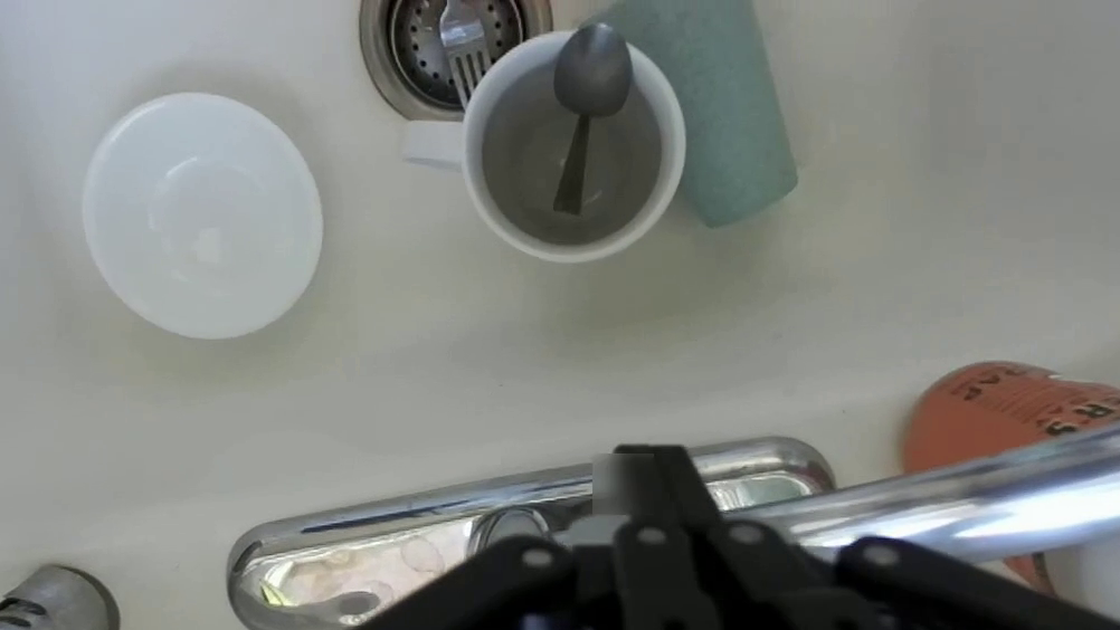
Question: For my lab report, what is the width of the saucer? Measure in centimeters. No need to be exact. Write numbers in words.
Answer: Fourteen centimetres.

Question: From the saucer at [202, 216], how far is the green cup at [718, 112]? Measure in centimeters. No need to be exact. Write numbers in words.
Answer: Thirty centimetres.

